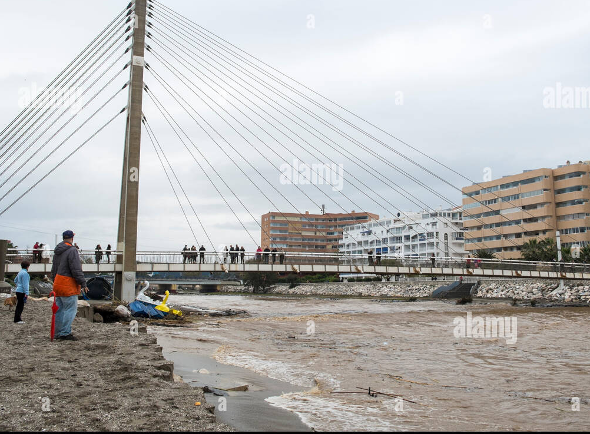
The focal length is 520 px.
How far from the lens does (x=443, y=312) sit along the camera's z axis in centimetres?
4283

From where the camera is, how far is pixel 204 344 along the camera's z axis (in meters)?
16.8

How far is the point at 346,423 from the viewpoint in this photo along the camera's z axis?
6585 mm

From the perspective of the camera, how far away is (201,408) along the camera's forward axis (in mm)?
5327

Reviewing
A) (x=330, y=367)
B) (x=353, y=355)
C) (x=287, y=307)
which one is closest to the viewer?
(x=330, y=367)

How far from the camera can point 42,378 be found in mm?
6098

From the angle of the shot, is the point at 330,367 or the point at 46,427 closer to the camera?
the point at 46,427

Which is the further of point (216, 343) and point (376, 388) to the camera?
point (216, 343)

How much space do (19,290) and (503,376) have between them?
34.8 ft

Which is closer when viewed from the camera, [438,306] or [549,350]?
[549,350]

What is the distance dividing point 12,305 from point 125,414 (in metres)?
11.1

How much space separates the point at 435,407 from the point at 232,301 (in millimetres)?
61166

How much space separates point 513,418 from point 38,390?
6111 mm

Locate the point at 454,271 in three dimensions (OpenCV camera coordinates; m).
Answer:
(14.18, 4.81, 46.00)

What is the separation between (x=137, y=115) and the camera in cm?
3154

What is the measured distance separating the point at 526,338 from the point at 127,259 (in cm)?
2102

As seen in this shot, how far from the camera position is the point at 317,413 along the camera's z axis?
281 inches

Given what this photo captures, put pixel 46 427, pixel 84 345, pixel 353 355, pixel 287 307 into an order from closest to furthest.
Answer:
pixel 46 427 < pixel 84 345 < pixel 353 355 < pixel 287 307

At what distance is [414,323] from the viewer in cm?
3010

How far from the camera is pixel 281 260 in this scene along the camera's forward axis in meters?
39.6

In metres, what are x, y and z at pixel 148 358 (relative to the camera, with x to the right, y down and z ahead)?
(-2.18, 2.11, 7.89)

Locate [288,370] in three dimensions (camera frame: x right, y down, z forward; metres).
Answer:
(-0.14, 3.38, 11.60)
